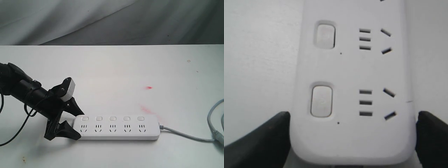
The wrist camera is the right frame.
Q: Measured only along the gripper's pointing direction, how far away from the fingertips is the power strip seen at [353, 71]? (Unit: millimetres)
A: Around 18 mm
